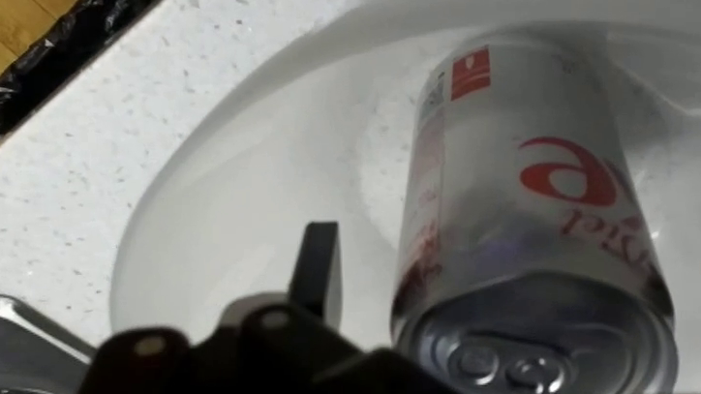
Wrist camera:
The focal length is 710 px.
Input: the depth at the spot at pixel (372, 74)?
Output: 21.9 cm, roughly.
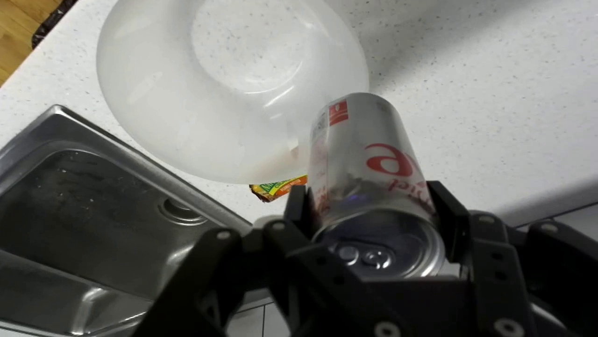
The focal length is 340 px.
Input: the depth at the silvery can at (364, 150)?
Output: 14.9 cm, roughly.
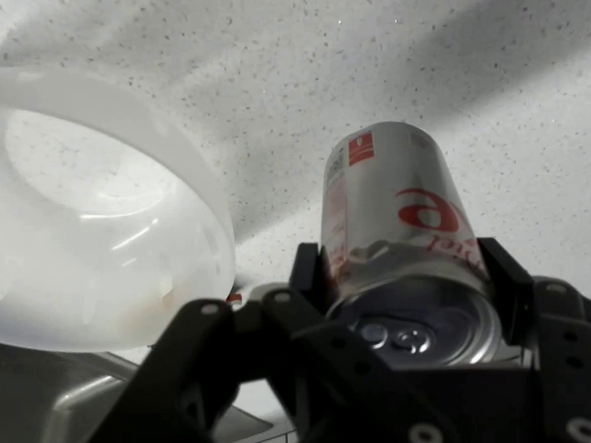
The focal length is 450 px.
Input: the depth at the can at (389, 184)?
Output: 15.4 cm, roughly.
